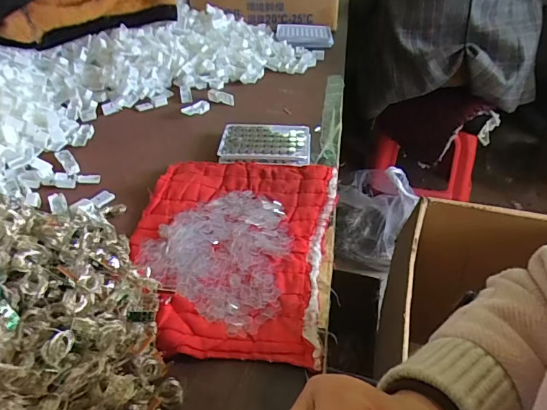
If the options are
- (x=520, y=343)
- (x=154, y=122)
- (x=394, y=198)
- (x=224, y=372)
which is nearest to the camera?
(x=520, y=343)

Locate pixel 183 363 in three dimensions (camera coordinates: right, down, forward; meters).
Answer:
(-0.075, 0.134, 0.356)

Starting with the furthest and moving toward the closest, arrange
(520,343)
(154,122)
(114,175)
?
(154,122) → (114,175) → (520,343)

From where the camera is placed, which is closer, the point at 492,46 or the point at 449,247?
the point at 449,247

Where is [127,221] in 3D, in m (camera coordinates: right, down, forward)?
(-0.176, 0.019, 0.508)

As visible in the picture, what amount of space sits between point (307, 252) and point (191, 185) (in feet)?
0.605

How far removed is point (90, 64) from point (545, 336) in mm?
827

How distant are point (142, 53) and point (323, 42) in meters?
0.442

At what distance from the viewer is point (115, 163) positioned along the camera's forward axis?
61.8cm

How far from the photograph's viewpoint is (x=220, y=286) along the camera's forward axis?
0.422 metres

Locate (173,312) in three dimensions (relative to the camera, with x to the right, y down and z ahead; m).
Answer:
(-0.094, 0.101, 0.396)

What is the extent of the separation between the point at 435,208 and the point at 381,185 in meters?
0.663

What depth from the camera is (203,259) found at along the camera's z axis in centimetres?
44.9

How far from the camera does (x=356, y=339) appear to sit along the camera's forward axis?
103.2 centimetres

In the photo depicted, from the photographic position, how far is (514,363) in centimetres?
26.7

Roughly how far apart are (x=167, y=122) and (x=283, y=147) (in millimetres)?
232

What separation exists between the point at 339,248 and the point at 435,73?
0.612m

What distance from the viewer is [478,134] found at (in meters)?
1.261

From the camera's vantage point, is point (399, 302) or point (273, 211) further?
point (399, 302)

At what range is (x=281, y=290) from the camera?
0.420 metres

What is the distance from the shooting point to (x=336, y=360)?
3.398ft

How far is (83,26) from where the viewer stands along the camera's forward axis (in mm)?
799

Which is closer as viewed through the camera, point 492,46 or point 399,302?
point 399,302
